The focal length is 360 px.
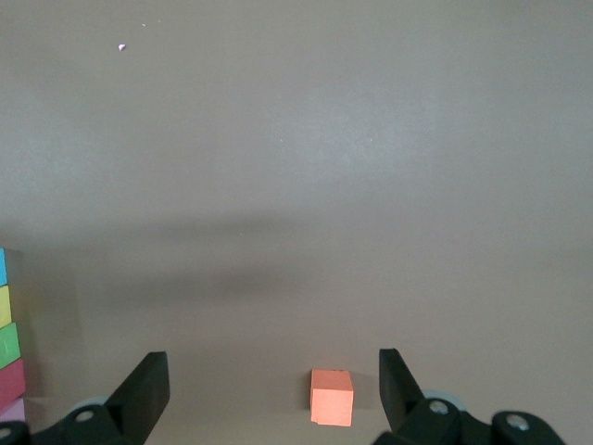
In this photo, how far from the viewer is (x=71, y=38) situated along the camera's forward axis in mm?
520

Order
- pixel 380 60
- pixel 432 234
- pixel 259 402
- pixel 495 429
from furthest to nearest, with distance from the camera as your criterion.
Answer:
1. pixel 259 402
2. pixel 432 234
3. pixel 380 60
4. pixel 495 429

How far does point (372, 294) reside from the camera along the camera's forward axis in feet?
1.89

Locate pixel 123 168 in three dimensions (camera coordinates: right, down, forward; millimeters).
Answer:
(-268, -85, 547)

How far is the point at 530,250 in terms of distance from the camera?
1.865 feet

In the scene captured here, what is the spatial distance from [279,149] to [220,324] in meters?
0.29

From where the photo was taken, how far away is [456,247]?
0.57m

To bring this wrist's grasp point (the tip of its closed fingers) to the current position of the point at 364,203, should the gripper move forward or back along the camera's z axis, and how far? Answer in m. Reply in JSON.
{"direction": "forward", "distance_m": 0.393}

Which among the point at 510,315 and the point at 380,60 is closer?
the point at 380,60

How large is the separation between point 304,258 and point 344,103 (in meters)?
0.24

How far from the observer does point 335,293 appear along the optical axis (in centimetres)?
57.7

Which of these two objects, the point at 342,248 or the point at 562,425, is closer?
the point at 342,248

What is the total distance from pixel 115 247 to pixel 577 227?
73.3 centimetres

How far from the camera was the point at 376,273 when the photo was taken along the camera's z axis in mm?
572

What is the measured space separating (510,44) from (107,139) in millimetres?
620

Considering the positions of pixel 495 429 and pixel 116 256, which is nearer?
pixel 495 429

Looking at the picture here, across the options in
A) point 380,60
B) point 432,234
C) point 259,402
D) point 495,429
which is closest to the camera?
point 495,429

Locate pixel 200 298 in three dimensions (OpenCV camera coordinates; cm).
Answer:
(-15.8, 11.9, 57.6)

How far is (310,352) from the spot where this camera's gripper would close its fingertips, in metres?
0.45

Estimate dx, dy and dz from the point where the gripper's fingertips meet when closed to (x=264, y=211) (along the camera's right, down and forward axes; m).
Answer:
(-0.042, -0.079, 0.394)

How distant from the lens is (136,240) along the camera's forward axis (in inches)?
22.17

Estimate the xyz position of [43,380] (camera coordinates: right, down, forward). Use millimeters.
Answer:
(-429, 263, 596)

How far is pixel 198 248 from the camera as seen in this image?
566mm

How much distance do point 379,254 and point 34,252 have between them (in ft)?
1.80

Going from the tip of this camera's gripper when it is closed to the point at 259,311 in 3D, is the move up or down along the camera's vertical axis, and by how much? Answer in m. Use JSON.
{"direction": "down", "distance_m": 0.081}

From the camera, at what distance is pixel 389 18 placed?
518mm

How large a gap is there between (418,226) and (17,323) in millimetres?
668
